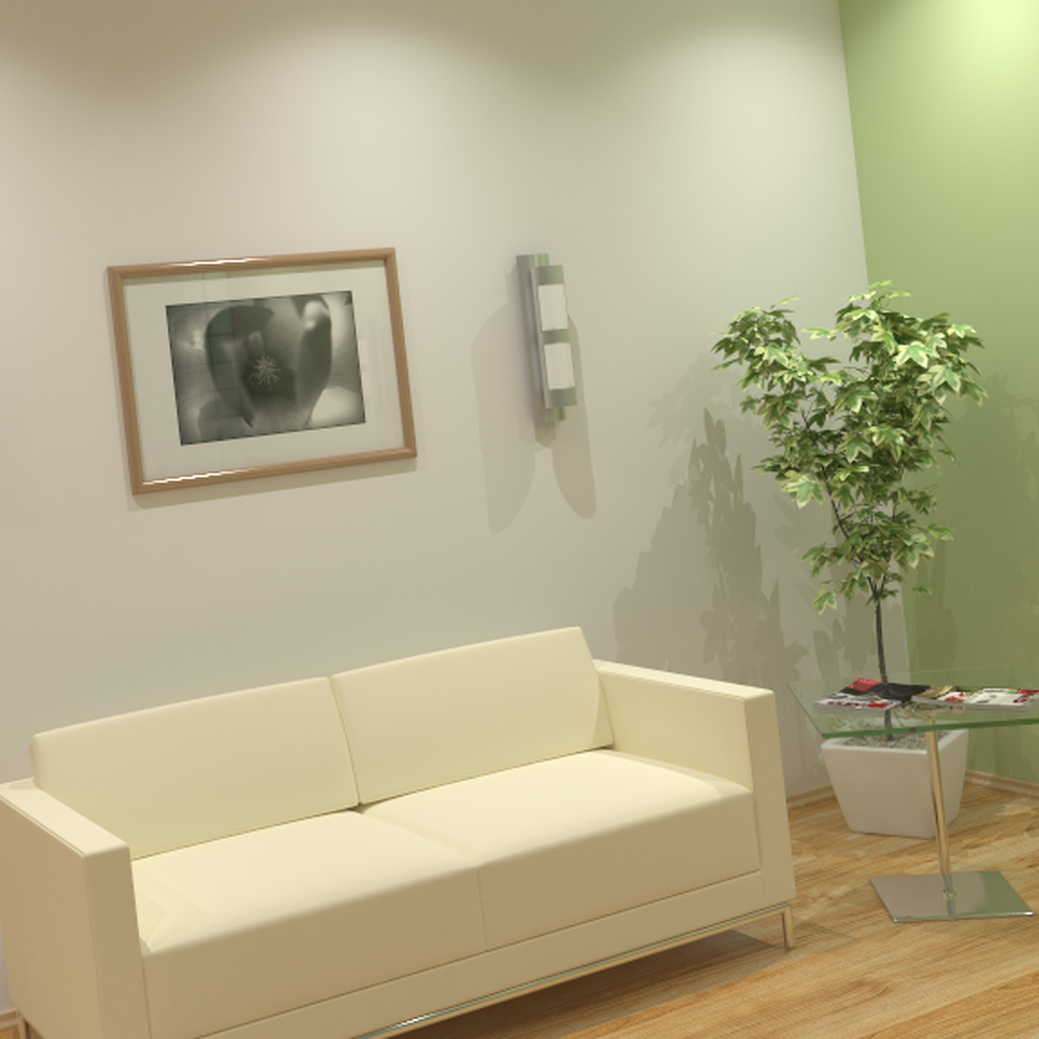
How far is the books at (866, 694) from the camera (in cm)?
489.7
